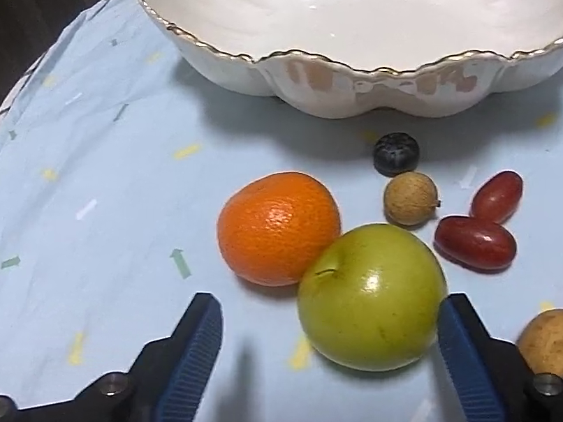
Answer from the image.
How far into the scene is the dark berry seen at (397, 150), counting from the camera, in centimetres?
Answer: Close to 19.2 centimetres.
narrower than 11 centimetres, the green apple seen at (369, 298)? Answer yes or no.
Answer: yes
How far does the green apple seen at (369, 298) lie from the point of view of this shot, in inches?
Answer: Roughly 4.7 inches.
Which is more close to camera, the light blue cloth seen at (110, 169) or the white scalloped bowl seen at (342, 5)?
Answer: The nearer one is the light blue cloth.
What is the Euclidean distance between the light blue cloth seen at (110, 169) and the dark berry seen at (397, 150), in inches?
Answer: Just about 6.0 inches.
